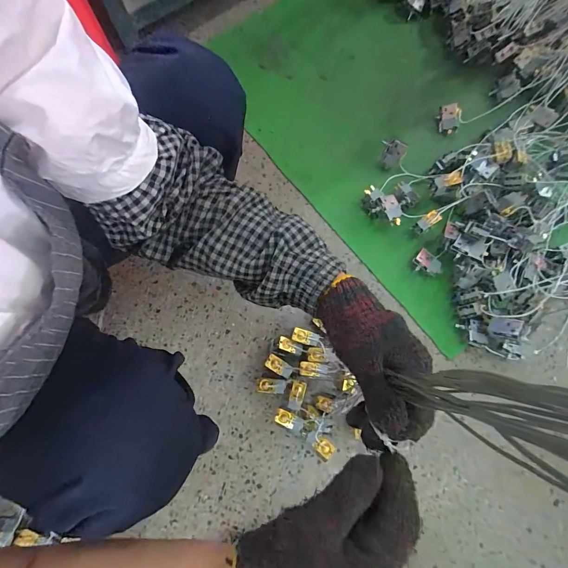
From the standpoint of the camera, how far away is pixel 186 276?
651 millimetres

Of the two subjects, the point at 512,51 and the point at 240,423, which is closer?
the point at 240,423

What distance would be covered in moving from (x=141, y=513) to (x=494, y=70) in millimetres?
978

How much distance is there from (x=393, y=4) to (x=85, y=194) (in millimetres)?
867

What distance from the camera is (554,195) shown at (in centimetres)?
59.6

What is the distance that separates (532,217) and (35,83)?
29.62 inches

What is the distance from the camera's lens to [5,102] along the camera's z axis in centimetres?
17.6

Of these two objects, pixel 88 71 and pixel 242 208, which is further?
pixel 242 208

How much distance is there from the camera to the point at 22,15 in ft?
0.515

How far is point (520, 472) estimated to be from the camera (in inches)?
22.52

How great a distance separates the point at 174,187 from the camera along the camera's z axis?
0.292m

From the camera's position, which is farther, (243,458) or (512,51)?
(512,51)

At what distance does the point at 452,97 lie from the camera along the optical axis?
0.740 metres

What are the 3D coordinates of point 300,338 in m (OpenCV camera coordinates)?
(0.029, 0.097, 0.582)

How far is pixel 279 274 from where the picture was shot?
29.5 centimetres

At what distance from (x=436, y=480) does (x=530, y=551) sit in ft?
0.597

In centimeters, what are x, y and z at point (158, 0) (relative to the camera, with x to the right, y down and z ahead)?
(-26.9, -60.6, 69.1)

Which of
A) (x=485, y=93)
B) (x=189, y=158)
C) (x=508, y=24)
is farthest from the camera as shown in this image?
(x=485, y=93)

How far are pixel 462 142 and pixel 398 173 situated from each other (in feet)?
0.550

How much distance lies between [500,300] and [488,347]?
0.297ft

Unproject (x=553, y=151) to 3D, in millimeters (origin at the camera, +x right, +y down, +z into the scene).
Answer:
(529, -261, 635)

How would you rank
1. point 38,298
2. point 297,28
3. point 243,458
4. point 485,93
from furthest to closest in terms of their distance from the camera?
point 297,28, point 485,93, point 243,458, point 38,298

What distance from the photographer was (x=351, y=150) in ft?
2.432
